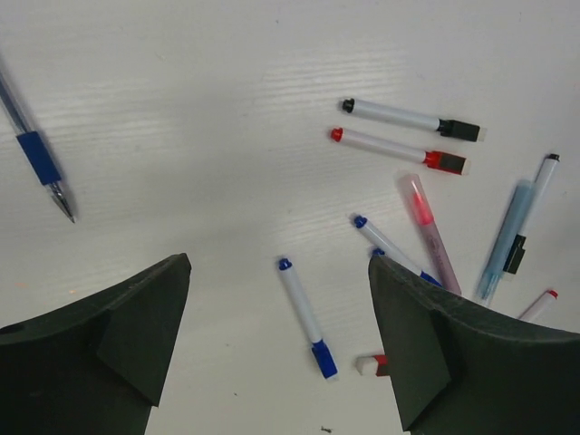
### please estimate depth for the surface at (51, 172)
(A) 9.5 cm
(B) 19.7 cm
(C) 40.5 cm
(D) 4.6 cm
(B)

### I want to know how far the surface at (375, 385) is from the camera.
(A) 86.0 cm
(B) 30.5 cm
(C) 144.4 cm
(D) 51.3 cm
(B)

### For the log: distance between the surface at (338, 360) and the surface at (375, 385)?
(A) 0.7 cm
(B) 1.3 cm
(C) 2.5 cm
(D) 4.8 cm
(D)

### Is the camera more than 20 cm away from the surface at (526, 59)?
(A) Yes
(B) No
(A)

### If you stretched a string from the surface at (541, 269) straight to the surface at (147, 38), how long would it be?
(A) 36.4 cm
(B) 16.6 cm
(A)

### quick q: the surface at (338, 360) under 10 cm from the cam?
(A) Yes
(B) No
(B)

### How far would I have to move to get from the surface at (51, 172) to the surface at (466, 352) in a straight line?
(A) 10.3 cm
(B) 21.9 cm
(B)

